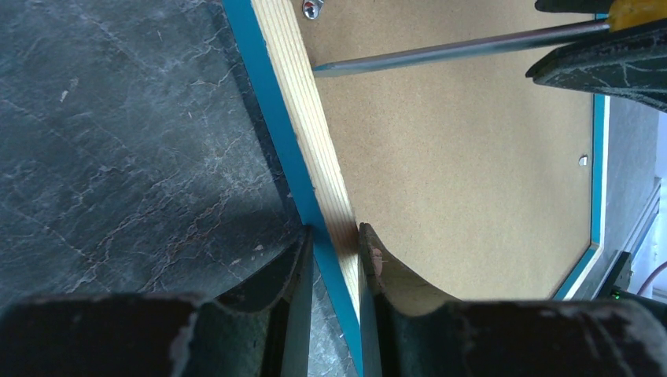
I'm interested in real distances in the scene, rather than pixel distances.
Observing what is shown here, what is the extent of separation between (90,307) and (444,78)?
19.0 centimetres

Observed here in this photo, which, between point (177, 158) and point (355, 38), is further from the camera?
point (355, 38)

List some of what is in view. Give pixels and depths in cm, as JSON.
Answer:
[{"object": "worktop", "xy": [118, 142], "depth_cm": 10.5}]

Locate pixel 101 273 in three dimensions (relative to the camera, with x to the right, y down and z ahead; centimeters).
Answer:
(-7.6, 2.7, 10.8)

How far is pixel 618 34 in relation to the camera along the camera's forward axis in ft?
0.249

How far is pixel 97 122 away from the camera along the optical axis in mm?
101

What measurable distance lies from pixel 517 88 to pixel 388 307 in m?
0.228

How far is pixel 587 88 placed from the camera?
92mm

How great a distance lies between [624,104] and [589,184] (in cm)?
14.5

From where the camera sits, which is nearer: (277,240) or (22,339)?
(22,339)

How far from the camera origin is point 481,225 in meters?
0.233

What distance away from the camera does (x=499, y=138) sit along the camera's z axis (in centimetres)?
23.2

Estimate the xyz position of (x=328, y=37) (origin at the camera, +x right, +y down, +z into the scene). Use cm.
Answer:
(-0.4, -6.3, 13.9)

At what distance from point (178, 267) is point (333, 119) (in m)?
0.084

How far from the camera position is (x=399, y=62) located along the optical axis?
0.116 m

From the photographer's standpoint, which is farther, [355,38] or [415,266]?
[415,266]

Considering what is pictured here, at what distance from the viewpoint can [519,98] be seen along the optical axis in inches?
9.46

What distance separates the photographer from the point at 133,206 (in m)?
0.110
